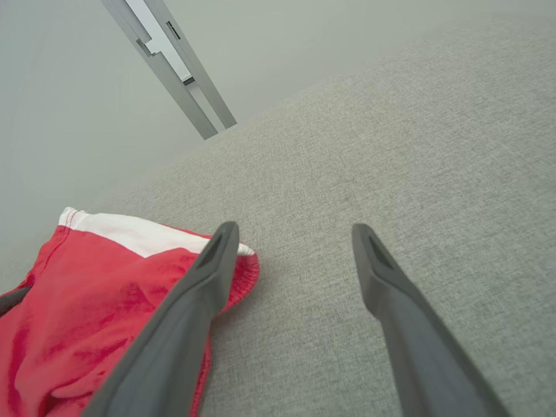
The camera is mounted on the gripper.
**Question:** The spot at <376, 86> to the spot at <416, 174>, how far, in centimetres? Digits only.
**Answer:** 14.6

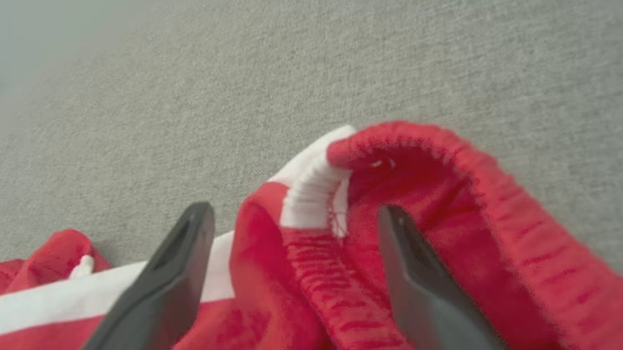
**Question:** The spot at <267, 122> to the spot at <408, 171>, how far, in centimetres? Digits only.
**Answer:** 6.9

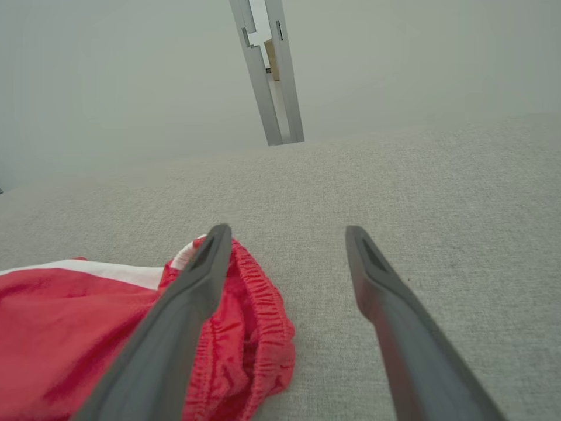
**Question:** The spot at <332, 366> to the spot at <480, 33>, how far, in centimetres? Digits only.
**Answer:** 68.6

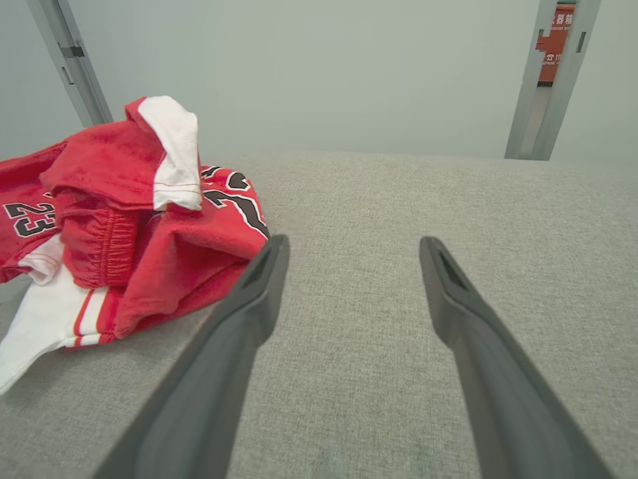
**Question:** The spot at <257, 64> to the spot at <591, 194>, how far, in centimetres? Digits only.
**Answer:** 63.5

